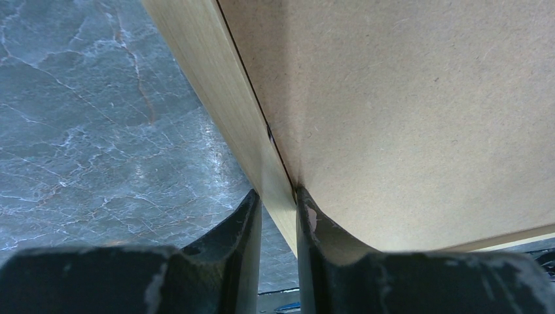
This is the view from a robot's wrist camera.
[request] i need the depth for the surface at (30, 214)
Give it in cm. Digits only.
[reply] 14.3
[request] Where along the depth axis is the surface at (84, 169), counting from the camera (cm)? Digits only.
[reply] 12.4
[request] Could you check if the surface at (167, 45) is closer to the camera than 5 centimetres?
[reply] no
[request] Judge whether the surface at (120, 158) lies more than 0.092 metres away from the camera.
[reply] yes
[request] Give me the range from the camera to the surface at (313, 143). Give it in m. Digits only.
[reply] 0.125
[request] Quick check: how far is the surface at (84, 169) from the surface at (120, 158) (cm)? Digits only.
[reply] 1.8
